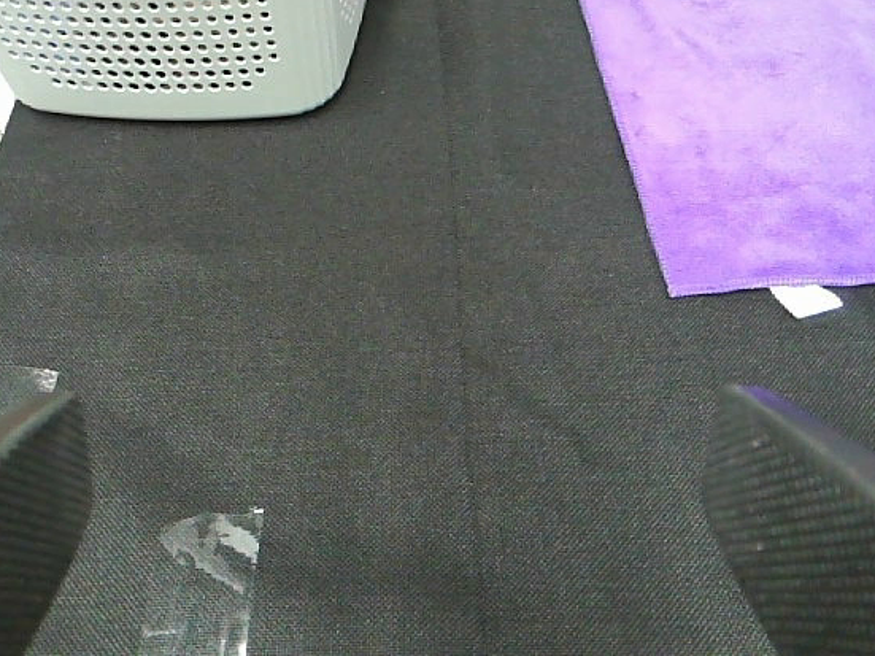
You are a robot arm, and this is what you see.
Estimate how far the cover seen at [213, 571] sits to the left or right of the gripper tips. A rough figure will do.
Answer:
8 centimeters to the left.
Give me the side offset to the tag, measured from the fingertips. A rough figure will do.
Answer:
22 centimeters to the right, approximately.
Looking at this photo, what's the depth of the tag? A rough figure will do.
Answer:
The tag sits about 42 centimeters away.
